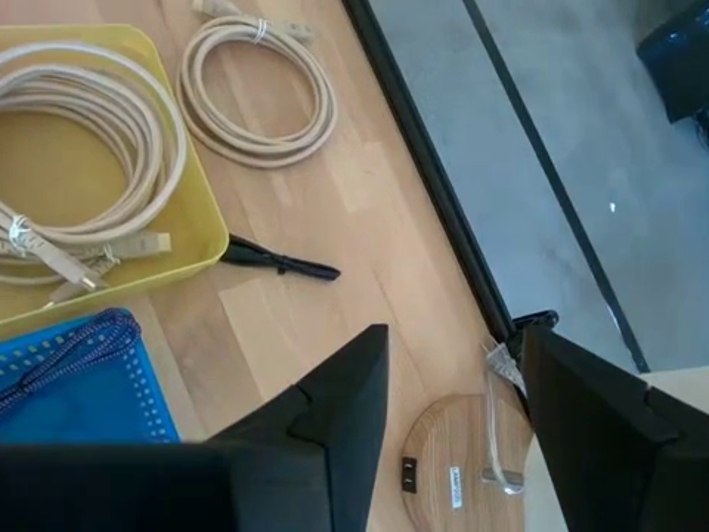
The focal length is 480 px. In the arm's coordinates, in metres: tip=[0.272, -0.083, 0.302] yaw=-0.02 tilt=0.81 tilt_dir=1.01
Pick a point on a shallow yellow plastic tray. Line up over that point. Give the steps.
Shallow yellow plastic tray: pixel (49, 164)
Spot straight below the gripper: (236, 397)
Gap right in the image ≈ -0.151 m
Gap up in the image ≈ 0.161 m
Image right, in the arm's axes = (cos(yaw), sin(yaw)) = (cos(-0.02), sin(-0.02)) = (1.000, -0.020)
Image up, in the arm's axes = (-sin(yaw), cos(yaw)) = (0.020, 1.000)
Move = gap right × image right + gap up × image up = -0.151 × (1.000, -0.020) + 0.161 × (0.020, 1.000) = (-0.148, 0.164) m
New position = tip + move = (0.272, -0.083) + (-0.148, 0.164) = (0.124, 0.081) m
Length of the move = √((-0.148)² + 0.164²) = 0.221 m
Lined up before the move (within 0.02 m)? 0.221 ≥ 0.02, so no
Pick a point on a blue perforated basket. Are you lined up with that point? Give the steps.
Blue perforated basket: pixel (101, 407)
Spot straight below the gripper: (236, 397)
Gap right in the image ≈ -0.089 m
Gap up in the image ≈ -0.010 m
Image right, in the arm's axes = (cos(yaw), sin(yaw)) = (cos(-0.02), sin(-0.02)) = (1.000, -0.020)
Image up, in the arm's axes = (-sin(yaw), cos(yaw)) = (0.020, 1.000)
Move = gap right × image right + gap up × image up = -0.089 × (1.000, -0.020) + (-0.010) × (0.020, 1.000) = (-0.089, -0.008) m
New position = tip + move = (0.272, -0.083) + (-0.089, -0.008) = (0.183, -0.091) m
Length of the move = √((-0.089)² + (-0.008)²) = 0.089 m
Lined up (within 0.02 m)? 0.089 ≥ 0.02, so no
